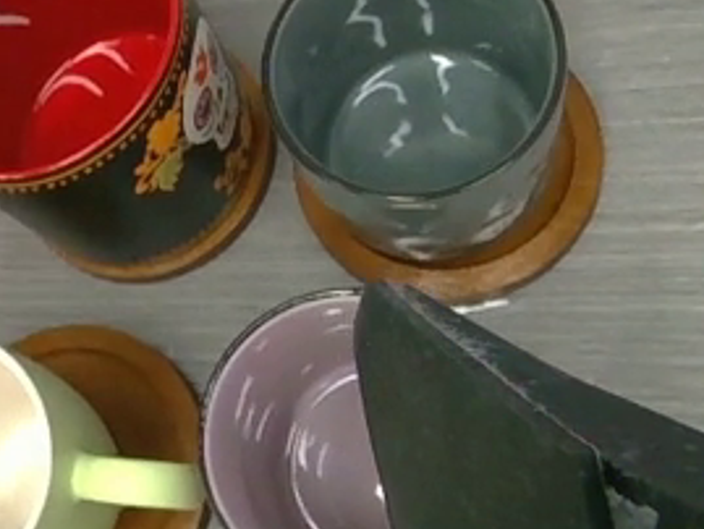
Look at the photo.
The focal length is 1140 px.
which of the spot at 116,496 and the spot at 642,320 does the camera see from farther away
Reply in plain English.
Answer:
The spot at 642,320, I'd say.
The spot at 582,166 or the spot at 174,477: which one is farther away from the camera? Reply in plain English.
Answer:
The spot at 582,166 sits farther back.
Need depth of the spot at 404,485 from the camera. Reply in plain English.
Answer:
About 0.136 metres.
